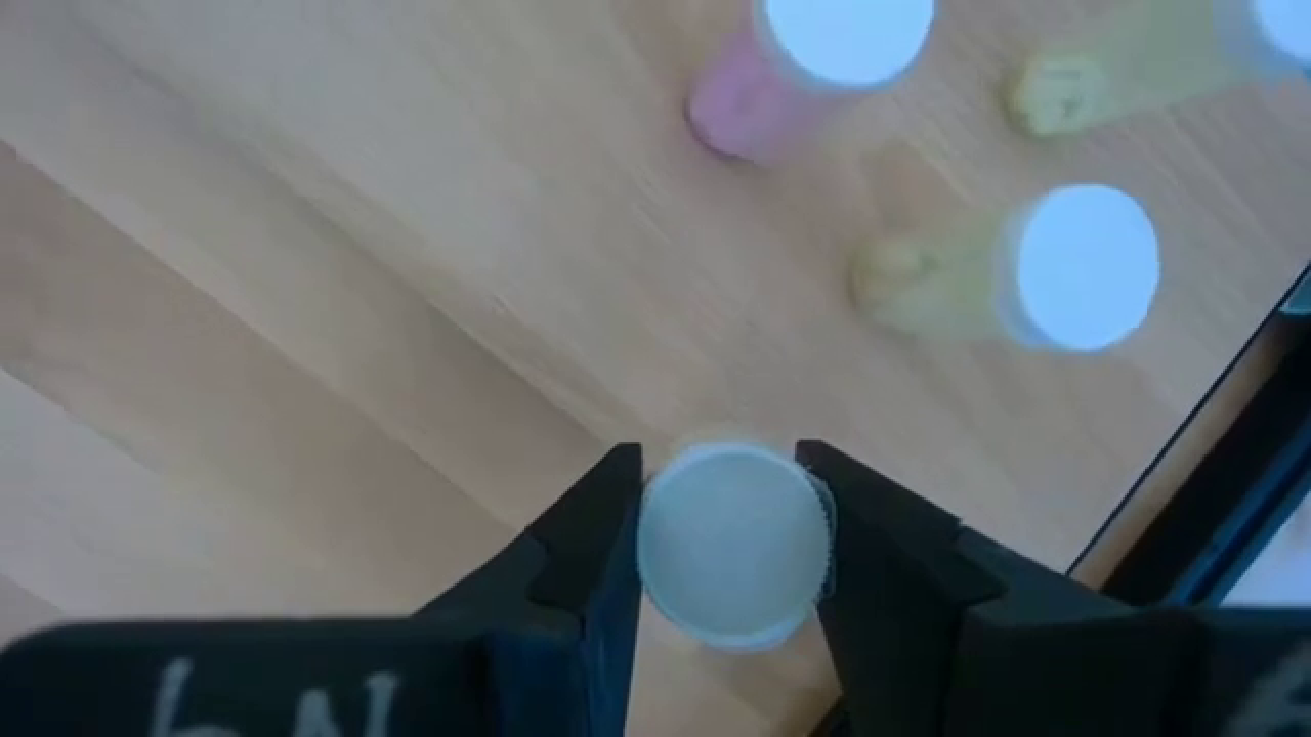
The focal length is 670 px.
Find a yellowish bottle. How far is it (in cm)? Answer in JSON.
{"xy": [1035, 275], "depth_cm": 10.4}
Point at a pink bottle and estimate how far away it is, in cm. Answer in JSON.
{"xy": [812, 52], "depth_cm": 9.5}
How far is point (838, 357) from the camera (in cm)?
16.5
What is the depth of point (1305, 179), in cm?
18.3
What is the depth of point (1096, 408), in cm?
17.9
